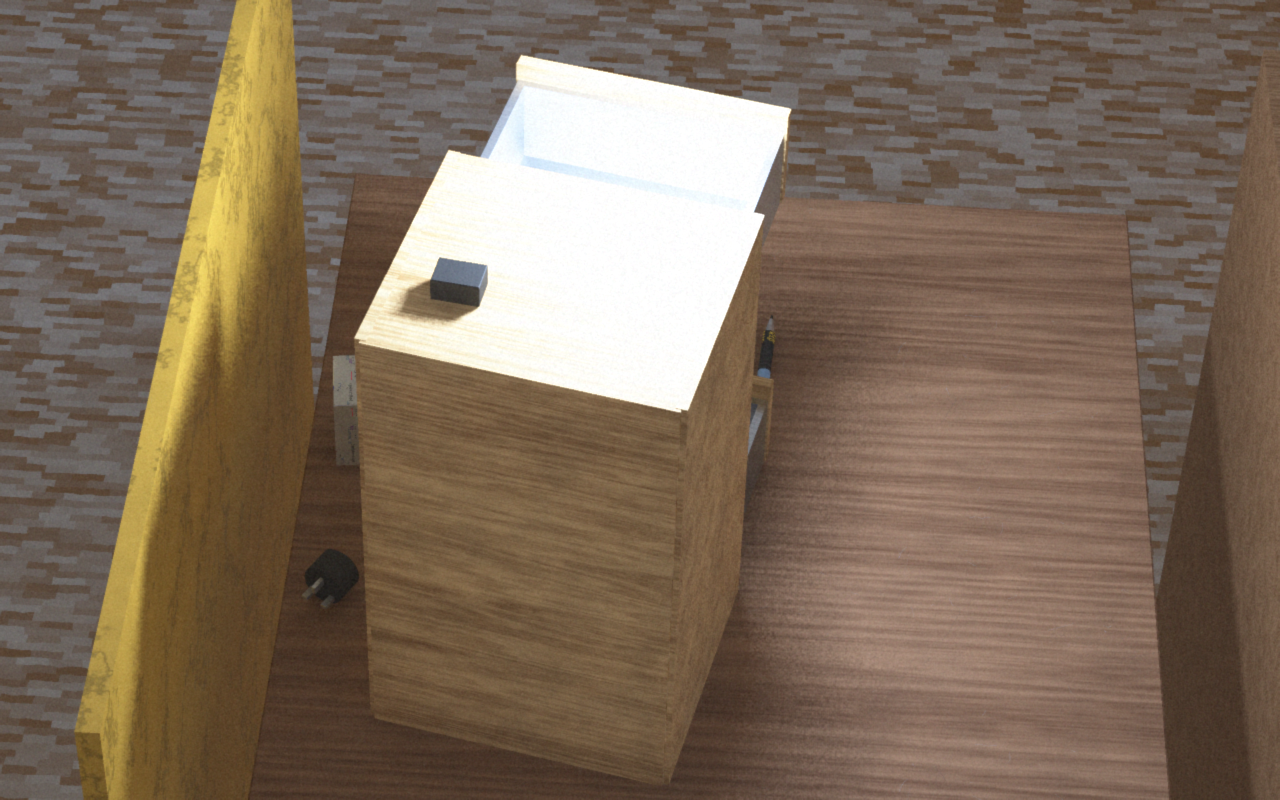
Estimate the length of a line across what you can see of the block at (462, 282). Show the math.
Physical size ~ 4.7 cm
Edge pixels: (431, 277), (486, 286)
Apparent size = sqrt((486 - 431)**2 + (286 - 277)**2) = 56 px
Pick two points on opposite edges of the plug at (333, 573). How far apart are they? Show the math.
Physical size ~ 5.0 cm
Edge pixels: (314, 593), (349, 558)
Apparent size = sqrt((349 - 314)**2 + (593 - 558)**2) = 49 px
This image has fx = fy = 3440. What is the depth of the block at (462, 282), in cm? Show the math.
Depth = focal length * physical size / apparent size = 3440 * 4.7 / 56 = 288.7 cm
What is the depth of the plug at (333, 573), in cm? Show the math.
Depth = focal length * physical size / apparent size = 3440 * 5.0 / 49 = 351.0 cm
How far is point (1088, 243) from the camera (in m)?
3.713
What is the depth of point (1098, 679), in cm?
326.7
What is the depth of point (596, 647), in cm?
305.2
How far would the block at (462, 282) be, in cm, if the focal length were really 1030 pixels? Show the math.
Depth = focal length * physical size / apparent size = 1030 * 4.7 / 56 = 86.4 cm
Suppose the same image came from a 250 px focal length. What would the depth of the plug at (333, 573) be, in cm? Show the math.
Depth = focal length * physical size / apparent size = 250 * 5.0 / 49 = 25.5 cm
